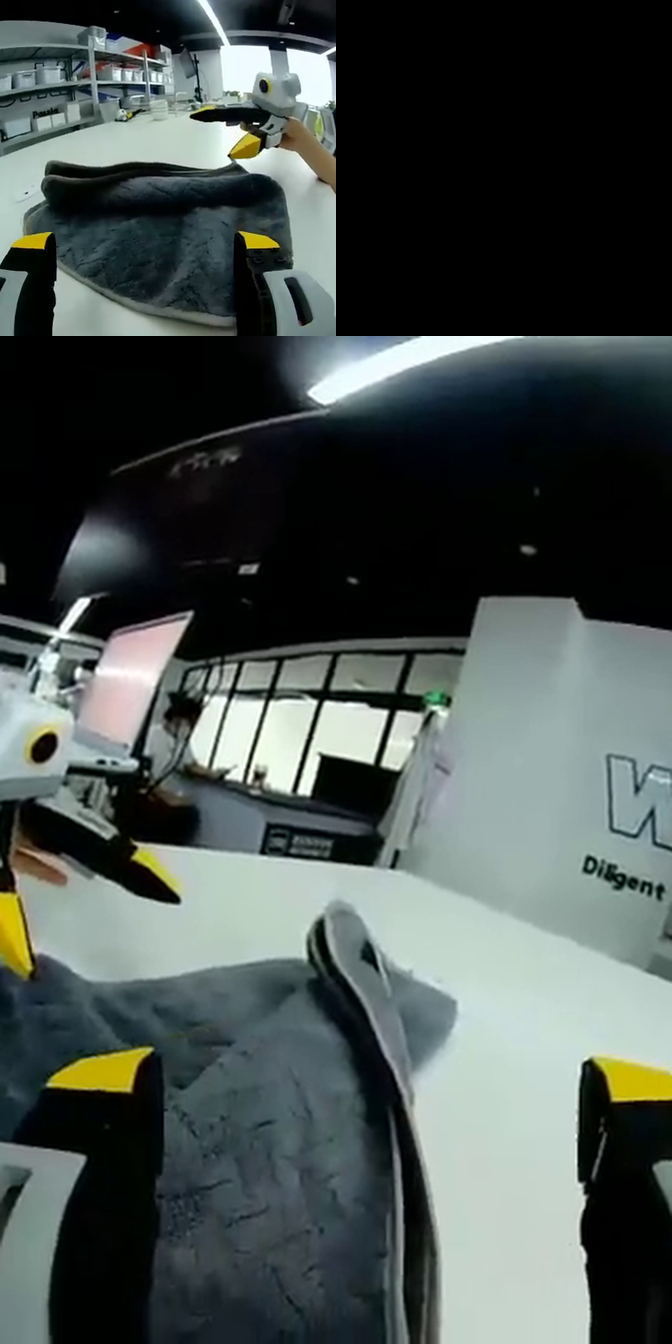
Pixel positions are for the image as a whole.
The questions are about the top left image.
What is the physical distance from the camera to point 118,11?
6.920ft

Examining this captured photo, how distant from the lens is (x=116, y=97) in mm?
3366

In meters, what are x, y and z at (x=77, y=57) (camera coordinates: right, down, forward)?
(-1.484, -1.884, 2.238)

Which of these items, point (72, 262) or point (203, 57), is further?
point (203, 57)

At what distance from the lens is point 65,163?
18.7cm

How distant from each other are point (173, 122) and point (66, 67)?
8.279 ft

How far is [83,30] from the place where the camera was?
193.3 cm

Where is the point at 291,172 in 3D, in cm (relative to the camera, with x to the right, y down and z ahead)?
(28.3, 1.3, 32.5)

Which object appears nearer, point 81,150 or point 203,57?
point 81,150

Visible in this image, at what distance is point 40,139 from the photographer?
2.037m

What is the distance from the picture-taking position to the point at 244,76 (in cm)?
485.6

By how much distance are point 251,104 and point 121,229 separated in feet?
0.931

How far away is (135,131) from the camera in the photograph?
0.781m

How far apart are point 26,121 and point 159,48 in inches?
168.49

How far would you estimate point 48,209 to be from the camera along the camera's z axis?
8.20 inches

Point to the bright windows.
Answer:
(239, 68)

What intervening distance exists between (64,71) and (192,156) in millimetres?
2908

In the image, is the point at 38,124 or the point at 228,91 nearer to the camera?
the point at 38,124
